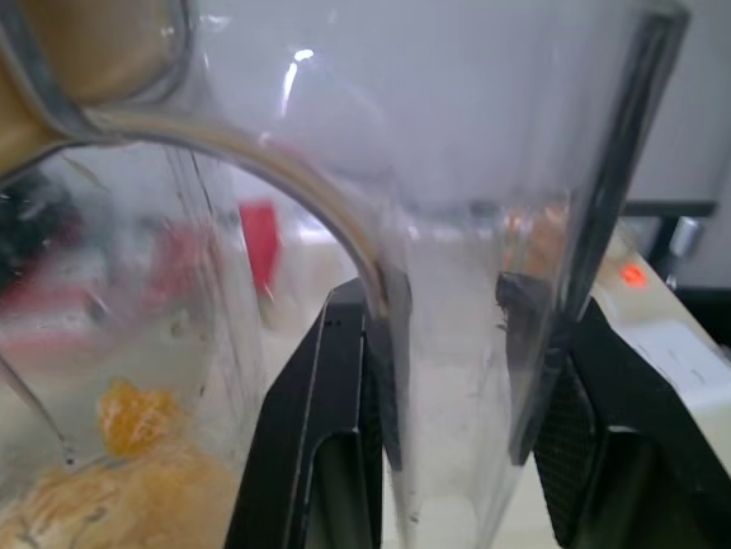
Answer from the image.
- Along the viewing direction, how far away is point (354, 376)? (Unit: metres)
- 0.065 m.
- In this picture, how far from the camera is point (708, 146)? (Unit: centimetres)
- 81.3 cm.
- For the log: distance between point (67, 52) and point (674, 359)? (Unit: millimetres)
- 505 mm.
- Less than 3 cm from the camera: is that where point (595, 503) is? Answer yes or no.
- No.
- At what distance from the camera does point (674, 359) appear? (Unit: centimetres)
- 44.4 cm.
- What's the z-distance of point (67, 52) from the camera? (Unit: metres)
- 0.065 m.
